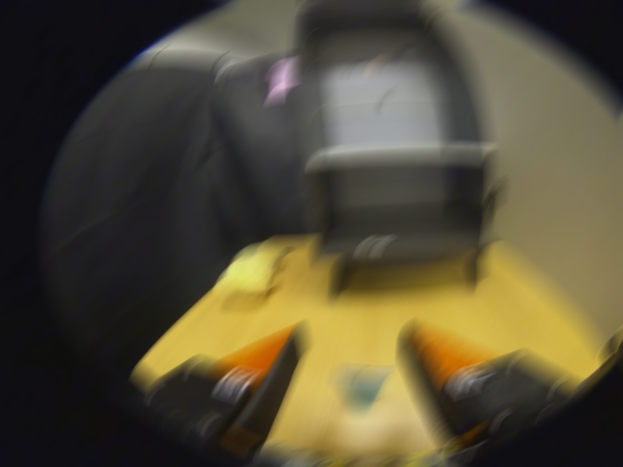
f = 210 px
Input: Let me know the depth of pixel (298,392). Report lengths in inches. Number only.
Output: 8.3
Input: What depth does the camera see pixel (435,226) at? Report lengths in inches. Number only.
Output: 16.8
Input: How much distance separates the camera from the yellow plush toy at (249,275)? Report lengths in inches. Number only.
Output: 17.7
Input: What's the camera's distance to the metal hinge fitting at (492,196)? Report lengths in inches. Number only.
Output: 10.4
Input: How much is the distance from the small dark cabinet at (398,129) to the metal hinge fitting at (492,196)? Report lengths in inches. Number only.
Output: 14.7
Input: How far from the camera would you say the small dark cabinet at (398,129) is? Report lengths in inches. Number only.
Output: 20.0
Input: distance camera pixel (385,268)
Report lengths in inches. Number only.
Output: 19.3
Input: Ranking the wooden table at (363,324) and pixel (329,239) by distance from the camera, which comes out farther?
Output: pixel (329,239)
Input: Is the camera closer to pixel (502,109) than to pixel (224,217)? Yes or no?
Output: Yes
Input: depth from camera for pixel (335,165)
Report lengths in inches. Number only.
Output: 23.3
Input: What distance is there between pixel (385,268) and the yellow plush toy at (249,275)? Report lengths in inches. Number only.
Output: 12.6
